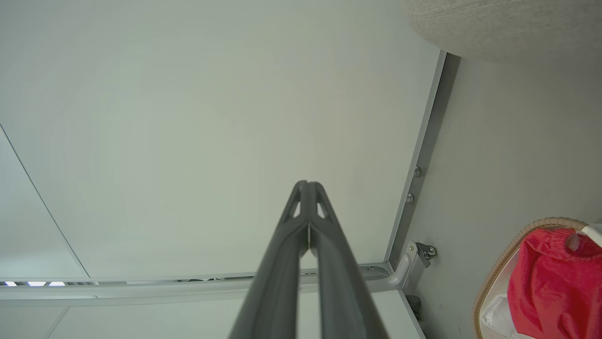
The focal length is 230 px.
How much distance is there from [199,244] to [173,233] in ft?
0.313

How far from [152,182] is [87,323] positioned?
0.512 metres

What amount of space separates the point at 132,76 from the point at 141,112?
0.089 m

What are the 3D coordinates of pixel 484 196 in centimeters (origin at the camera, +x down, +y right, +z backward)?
(6.8, 45.8, -56.1)

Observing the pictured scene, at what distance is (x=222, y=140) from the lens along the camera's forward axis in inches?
25.68

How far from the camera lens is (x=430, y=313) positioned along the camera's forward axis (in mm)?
776

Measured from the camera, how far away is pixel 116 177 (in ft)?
2.167

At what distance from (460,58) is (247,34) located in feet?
1.897

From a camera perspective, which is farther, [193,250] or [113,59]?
[193,250]

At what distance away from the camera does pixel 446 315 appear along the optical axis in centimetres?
69.9

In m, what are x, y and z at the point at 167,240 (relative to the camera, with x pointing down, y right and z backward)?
(0.248, -0.459, -0.788)

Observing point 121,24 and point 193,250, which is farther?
point 193,250

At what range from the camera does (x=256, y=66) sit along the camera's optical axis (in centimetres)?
58.0

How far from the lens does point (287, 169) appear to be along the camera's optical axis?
0.719 m

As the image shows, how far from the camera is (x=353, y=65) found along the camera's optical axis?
0.597 metres

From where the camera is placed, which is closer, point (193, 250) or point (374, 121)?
point (374, 121)

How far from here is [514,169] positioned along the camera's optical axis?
0.482 m

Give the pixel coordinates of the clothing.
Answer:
[555, 278]
